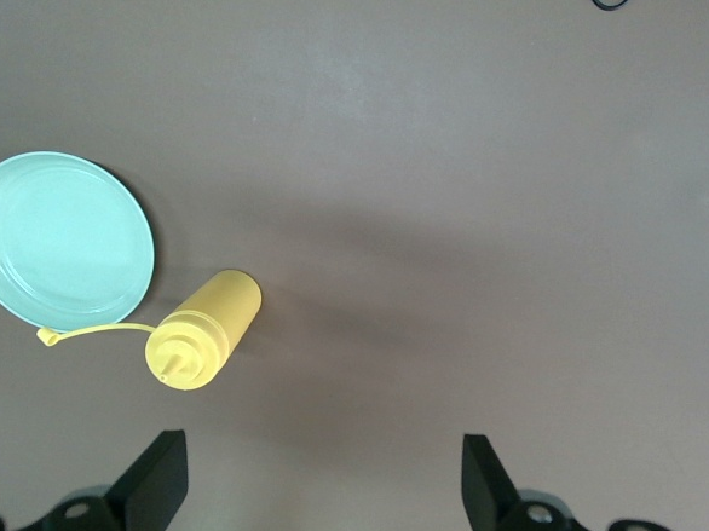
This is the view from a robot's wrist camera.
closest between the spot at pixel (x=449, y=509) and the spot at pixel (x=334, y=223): spot at pixel (x=334, y=223)
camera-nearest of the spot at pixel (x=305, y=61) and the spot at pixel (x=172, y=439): spot at pixel (x=172, y=439)
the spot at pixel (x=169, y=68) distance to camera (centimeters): 47.9
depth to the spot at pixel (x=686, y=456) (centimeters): 59.2
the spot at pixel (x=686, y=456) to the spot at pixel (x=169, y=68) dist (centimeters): 77.2
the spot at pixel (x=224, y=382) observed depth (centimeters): 56.7
